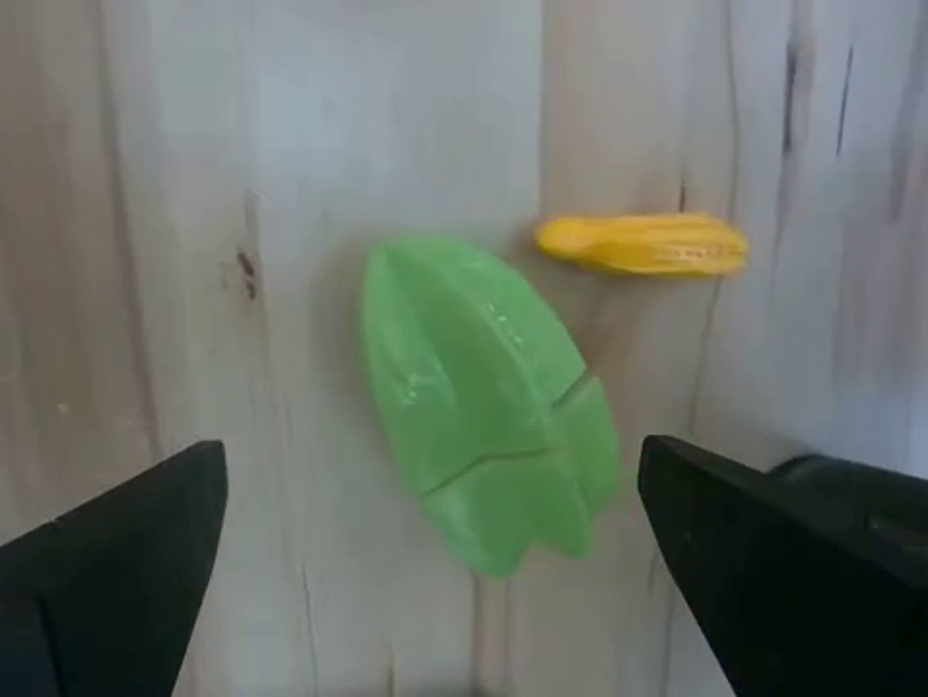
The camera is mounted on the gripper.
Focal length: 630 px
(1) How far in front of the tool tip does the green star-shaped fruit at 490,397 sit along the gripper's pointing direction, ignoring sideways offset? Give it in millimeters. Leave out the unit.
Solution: 22
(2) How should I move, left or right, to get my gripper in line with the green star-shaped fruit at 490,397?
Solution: right
